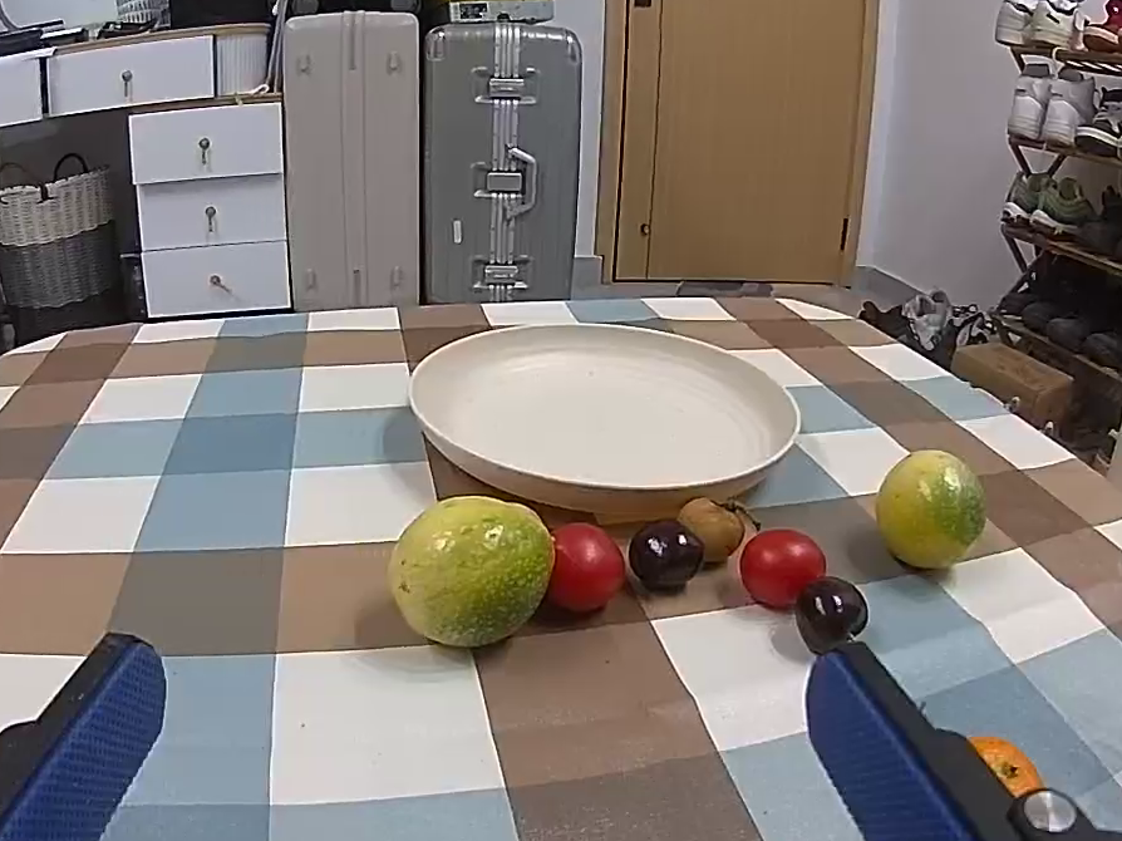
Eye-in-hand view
Vertical direction in the photo, the shoe rack @ (x=1038, y=241) to the cream plate @ (x=584, y=417): down.
Compared with the shoe rack @ (x=1038, y=241), the cream plate @ (x=584, y=417) is, in distance from the camera, closer.
The way the greener fruit @ (x=473, y=564) must go, vertically in the frame, to land at the shoe rack @ (x=1038, y=241) is up.
